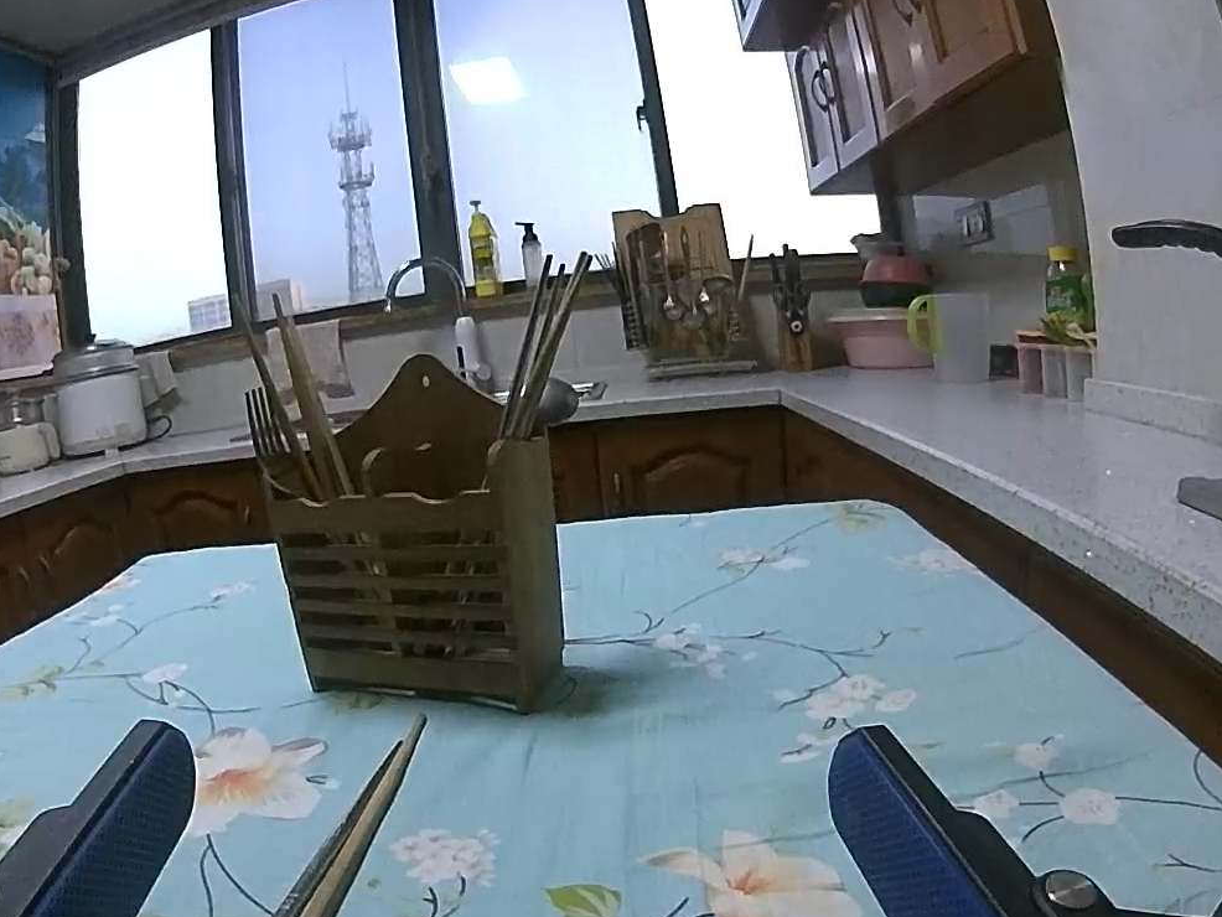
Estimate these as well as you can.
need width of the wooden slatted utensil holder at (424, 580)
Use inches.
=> 6.2in
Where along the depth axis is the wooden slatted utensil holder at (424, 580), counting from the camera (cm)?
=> 39.0cm
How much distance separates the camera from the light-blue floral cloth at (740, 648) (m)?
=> 0.416m
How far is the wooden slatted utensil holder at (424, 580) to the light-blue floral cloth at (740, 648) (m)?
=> 0.182m
